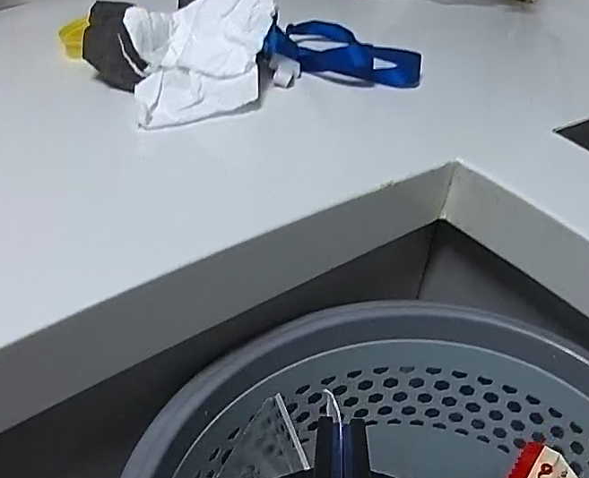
I'm trying to figure out if the blue ribbon at (350, 51) or the spot at (291, 388) is closer to the camera. Which?

Pretty sure it's the spot at (291, 388).

I'm trying to figure out if the spot at (330, 5) or the crumpled white paper at (206, 55) is closer to the camera. Which?

Pretty sure it's the crumpled white paper at (206, 55).

Tell me the distance from the viewpoint to the spot at (73, 126). (Unit: inches)

Its depth is about 11.0 inches.

Report the point-to-point distance between the blue ribbon at (350, 51) and the crumpled white paper at (206, 55). (Unit: inches)

My estimate is 3.8 inches.

For the log: distance between the spot at (550, 300) and the spot at (73, 126)? (Unit: inches)

The distance is about 10.7 inches.

What is the distance between the camera and the spot at (333, 263)? (Unit: inches)

Somewhere near 9.7 inches.

how far the spot at (333, 263) from the spot at (291, 388)
(Unit: inches)

Roughly 2.7 inches in a straight line.

